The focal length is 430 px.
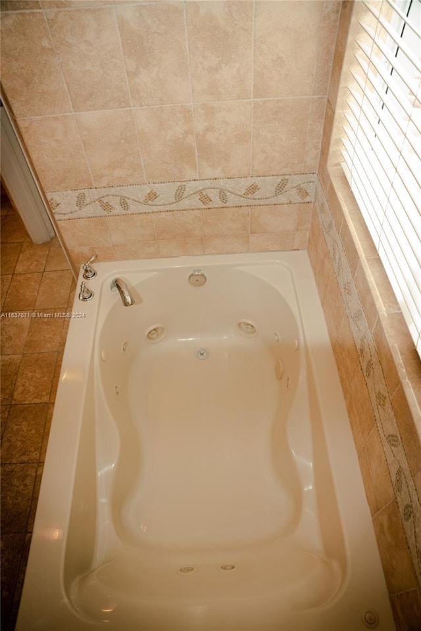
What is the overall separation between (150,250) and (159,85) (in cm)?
72

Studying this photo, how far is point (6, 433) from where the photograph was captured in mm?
1911

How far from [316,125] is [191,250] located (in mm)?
746

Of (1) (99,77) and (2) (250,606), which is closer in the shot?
(2) (250,606)

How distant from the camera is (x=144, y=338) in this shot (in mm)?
2129

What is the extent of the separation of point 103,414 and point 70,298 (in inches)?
41.9

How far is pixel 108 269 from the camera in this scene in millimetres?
1978

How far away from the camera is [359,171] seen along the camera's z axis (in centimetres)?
134

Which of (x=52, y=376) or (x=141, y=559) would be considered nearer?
(x=141, y=559)

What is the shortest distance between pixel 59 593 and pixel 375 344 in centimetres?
109

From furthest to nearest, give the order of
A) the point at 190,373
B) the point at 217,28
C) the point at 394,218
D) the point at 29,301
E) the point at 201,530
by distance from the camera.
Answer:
the point at 29,301 → the point at 190,373 → the point at 201,530 → the point at 217,28 → the point at 394,218

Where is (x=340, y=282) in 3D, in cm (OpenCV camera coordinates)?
(44, -11, 146)

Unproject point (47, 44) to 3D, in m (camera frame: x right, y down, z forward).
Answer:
(-0.51, -0.85, 1.33)

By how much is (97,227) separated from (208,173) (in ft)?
1.77

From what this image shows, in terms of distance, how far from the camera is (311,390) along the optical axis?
5.10 feet

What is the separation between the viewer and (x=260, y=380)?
79.0 inches

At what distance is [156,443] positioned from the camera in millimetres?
1842

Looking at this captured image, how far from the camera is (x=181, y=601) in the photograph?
3.76ft

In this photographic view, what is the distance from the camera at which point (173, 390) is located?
6.62 ft

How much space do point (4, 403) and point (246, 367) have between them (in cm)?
116

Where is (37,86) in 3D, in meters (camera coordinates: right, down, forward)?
(-0.57, -0.76, 1.42)

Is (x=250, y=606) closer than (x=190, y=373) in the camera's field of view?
Yes

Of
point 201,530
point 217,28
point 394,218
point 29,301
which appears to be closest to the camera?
point 394,218
